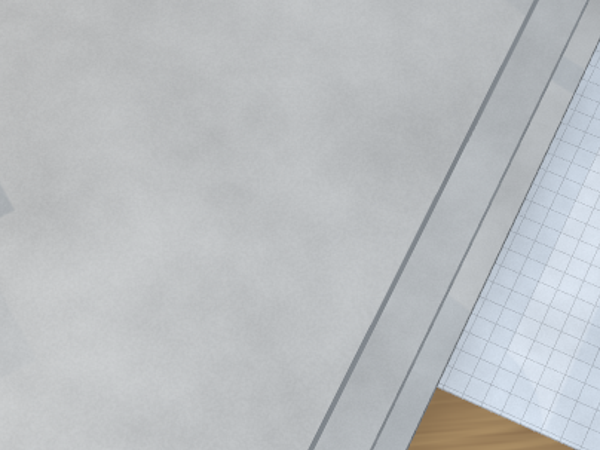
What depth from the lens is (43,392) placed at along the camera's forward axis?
378 mm

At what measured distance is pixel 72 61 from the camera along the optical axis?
0.428 metres

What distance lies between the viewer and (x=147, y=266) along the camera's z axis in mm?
395

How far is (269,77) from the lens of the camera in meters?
0.423

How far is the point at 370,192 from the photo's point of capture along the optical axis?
1.324ft

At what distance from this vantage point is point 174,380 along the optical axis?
0.379 meters

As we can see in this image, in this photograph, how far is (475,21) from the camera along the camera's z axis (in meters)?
0.430

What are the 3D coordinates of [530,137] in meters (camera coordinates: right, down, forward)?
(0.122, -0.046, 0.714)

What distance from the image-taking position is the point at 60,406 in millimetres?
376

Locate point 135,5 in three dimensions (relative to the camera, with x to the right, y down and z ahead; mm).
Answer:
(-53, -70, 437)

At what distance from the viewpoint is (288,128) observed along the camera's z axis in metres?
0.414

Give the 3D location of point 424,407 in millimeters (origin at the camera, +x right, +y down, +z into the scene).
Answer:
(60, 88, 649)
